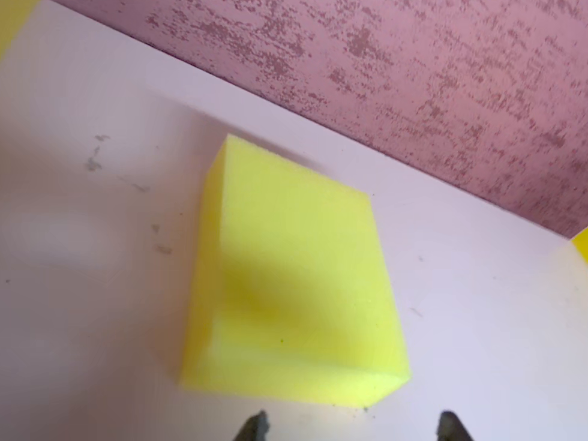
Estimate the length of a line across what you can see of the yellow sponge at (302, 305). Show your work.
Real span ≈ 8.6 cm
Opposite edges: (292, 400), (317, 173)
Span in the image = √((317 - 292)² + (400 - 173)²) = 228 px
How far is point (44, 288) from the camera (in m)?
0.11
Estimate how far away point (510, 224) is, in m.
0.37
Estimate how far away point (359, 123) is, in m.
0.42
